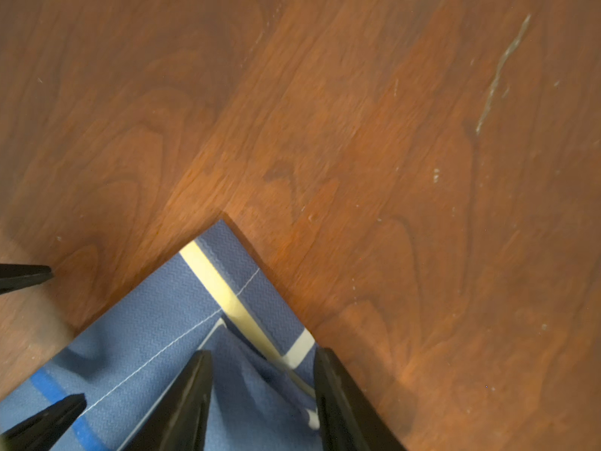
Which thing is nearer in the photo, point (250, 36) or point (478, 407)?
point (250, 36)

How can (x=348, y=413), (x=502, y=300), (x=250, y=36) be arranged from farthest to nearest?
(x=502, y=300)
(x=250, y=36)
(x=348, y=413)

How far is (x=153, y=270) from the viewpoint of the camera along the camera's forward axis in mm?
119

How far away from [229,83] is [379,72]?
7.1cm

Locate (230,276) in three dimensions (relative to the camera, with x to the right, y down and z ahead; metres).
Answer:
(-0.035, 0.023, 0.120)

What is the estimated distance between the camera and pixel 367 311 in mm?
133

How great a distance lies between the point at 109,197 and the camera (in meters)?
0.113

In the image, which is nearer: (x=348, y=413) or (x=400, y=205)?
(x=348, y=413)

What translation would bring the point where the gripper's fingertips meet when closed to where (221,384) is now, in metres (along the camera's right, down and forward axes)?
(-0.024, 0.018, 0.017)

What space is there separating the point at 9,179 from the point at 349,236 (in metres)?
0.171

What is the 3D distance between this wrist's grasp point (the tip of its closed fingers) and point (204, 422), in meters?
0.027

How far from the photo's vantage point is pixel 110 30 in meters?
0.107

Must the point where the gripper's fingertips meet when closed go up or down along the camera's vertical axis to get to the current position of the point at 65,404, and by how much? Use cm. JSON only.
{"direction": "down", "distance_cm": 2.6}

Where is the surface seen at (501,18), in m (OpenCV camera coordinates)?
(0.091, -0.088, 0.128)

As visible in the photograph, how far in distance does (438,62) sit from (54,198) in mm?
195

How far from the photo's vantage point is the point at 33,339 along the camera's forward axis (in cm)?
11.5

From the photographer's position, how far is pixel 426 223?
13.3 cm

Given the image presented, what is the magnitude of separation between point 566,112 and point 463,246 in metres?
0.074

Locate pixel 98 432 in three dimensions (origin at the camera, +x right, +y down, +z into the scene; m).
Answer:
(-0.106, 0.102, 0.121)

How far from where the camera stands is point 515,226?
0.138 metres

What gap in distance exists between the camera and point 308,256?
0.127 metres

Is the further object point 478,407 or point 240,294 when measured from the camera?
point 478,407

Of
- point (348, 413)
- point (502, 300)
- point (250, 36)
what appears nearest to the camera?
point (348, 413)

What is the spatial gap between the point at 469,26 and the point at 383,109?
0.051 m

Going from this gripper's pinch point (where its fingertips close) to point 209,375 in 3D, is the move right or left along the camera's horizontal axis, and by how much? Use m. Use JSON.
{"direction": "left", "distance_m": 0.021}

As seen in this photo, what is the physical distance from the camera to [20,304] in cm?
11.3

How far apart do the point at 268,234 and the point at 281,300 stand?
0.031 metres
